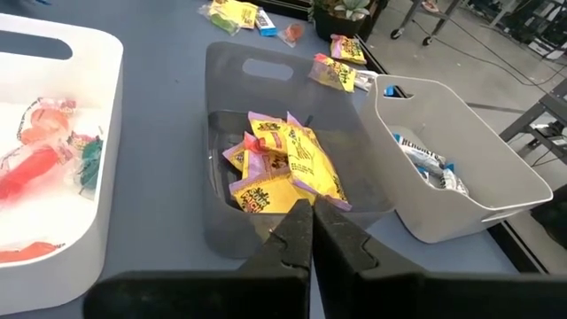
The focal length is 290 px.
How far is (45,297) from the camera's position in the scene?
152 millimetres

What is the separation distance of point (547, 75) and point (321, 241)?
5.54 m

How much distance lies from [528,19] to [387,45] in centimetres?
333.7

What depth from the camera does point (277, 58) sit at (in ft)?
0.99

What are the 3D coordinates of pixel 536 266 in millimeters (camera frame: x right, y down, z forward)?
(269, 111, 307)

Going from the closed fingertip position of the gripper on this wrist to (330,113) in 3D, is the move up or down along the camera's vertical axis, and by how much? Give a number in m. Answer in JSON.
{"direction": "up", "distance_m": 0.071}

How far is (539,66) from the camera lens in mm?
4228

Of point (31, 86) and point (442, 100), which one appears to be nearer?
point (31, 86)

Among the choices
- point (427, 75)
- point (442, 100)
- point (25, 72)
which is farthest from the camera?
point (427, 75)

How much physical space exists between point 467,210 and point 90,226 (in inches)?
10.80

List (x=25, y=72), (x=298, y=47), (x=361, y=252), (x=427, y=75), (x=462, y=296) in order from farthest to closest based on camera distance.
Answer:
1. (x=427, y=75)
2. (x=298, y=47)
3. (x=25, y=72)
4. (x=361, y=252)
5. (x=462, y=296)

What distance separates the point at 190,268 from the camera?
0.689ft

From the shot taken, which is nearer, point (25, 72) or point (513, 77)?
point (25, 72)

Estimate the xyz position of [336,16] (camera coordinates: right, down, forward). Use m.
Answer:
(0.089, -0.258, 0.507)

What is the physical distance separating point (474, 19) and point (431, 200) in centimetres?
618.1

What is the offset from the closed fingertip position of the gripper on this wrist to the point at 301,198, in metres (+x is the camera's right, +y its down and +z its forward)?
(0.003, 0.011, 0.131)

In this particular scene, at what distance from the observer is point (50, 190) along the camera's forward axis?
211 millimetres

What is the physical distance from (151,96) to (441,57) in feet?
12.37

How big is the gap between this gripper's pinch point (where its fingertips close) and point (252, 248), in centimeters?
11.9

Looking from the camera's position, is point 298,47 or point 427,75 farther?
point 427,75

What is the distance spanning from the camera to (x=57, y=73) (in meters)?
0.25

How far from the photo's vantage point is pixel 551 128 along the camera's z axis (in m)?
2.19

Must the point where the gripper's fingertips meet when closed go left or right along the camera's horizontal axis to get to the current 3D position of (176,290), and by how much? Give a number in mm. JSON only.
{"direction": "left", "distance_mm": 24}

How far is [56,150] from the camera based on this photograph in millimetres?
231

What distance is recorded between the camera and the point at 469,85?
3009mm

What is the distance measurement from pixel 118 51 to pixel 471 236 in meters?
0.41

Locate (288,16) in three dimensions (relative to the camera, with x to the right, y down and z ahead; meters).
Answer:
(0.006, -0.296, 0.581)
